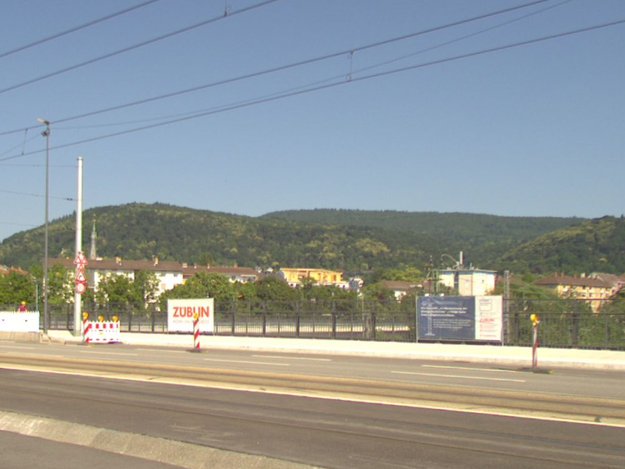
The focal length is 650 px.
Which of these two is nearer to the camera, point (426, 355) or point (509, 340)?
point (426, 355)

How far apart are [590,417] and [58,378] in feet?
26.8

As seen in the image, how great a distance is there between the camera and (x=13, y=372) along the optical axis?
11817mm

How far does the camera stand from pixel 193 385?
1027cm

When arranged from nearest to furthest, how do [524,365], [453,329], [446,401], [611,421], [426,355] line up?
[611,421]
[446,401]
[524,365]
[426,355]
[453,329]

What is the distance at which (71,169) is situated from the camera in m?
34.0

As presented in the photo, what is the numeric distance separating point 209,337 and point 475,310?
46.4ft

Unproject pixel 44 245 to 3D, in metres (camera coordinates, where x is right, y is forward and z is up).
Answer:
(-15.42, 35.63, -0.51)

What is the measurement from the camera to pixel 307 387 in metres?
10.6

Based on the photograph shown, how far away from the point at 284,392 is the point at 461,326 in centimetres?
1896

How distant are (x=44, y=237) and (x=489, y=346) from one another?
2430 cm

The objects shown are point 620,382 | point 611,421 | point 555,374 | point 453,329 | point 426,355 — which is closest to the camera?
point 611,421

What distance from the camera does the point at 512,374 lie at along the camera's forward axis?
17.3 metres

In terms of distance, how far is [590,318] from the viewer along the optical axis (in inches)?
1004

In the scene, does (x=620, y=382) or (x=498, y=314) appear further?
(x=498, y=314)

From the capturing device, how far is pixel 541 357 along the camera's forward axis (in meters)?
22.0

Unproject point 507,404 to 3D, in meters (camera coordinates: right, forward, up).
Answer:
(2.56, 9.14, -2.23)

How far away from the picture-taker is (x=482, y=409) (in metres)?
8.45

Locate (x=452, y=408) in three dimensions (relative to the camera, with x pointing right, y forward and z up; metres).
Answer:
(1.72, 8.41, -2.12)

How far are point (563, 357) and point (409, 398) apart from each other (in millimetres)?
14749

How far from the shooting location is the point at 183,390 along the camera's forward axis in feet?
30.9

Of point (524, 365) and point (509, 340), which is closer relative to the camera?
point (524, 365)

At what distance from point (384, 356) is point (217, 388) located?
14485 millimetres
